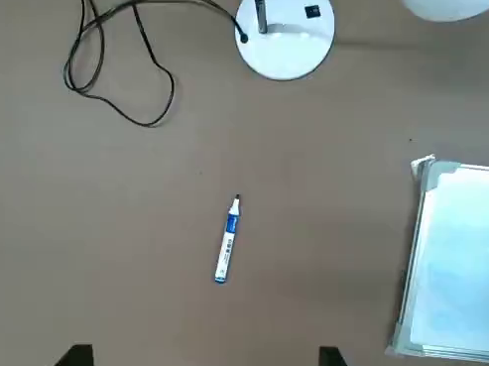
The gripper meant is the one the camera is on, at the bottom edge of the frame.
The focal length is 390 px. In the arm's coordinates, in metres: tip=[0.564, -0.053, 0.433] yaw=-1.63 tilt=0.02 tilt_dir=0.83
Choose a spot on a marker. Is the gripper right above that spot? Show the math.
Marker: pixel (234, 212)
Going straight down, the gripper lands at: (232, 229)
Gap right in the image: about 0.003 m
Gap up in the image: about 0.025 m
Image right, in the arm's axes = (cos(yaw), sin(yaw)) = (cos(-1.63), sin(-1.63)) = (-0.059, -0.998)
Image up, in the arm's axes = (-sin(yaw), cos(yaw)) = (0.998, -0.059)
Move = gap right * image right + gap up * image up = 0.003 * (-0.059, -0.998) + 0.025 * (0.998, -0.059) = (0.025, -0.004) m
Target = tip + move = (0.564, -0.053) + (0.025, -0.004) = (0.589, -0.057) m
Length of the move = sqrt(0.025^2 + (-0.004)^2) = 0.025 m
Lined up (within 0.02 m)? 0.025 >= 0.02, so no
